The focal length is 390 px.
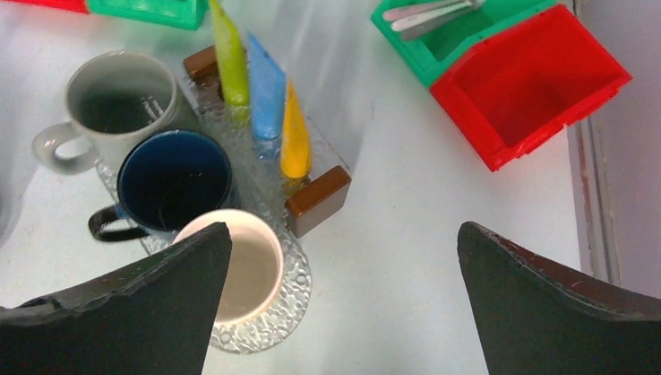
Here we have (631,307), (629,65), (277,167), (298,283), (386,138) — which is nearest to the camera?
(631,307)

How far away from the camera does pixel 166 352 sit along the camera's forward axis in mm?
99

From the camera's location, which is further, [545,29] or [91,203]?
[545,29]

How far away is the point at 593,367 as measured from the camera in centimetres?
6.7

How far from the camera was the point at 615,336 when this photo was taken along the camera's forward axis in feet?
0.203

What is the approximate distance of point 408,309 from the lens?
1.215 feet

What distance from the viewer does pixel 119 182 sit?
11.84 inches

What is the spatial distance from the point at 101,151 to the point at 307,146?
7.23 inches

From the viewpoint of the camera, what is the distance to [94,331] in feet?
0.233

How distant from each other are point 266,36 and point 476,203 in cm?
31.8

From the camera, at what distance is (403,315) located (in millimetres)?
368

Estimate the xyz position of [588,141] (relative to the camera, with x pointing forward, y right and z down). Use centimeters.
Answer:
(49.1, 33.9, -6.1)

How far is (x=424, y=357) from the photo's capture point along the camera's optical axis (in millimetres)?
356

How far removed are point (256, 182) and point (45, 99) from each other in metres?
0.273

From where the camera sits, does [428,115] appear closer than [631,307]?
No

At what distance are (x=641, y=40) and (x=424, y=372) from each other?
489mm

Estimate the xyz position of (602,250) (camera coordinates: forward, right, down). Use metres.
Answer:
(0.433, 0.316, 0.073)

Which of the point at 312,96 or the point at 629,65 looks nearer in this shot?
the point at 312,96

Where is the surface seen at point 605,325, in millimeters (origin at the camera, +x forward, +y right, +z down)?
(64, 47, 24)

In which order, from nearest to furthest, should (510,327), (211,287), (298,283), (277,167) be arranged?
(510,327) < (211,287) < (277,167) < (298,283)

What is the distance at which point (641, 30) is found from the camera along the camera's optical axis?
47.5 centimetres

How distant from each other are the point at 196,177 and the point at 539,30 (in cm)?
41.5

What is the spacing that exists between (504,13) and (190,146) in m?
0.411
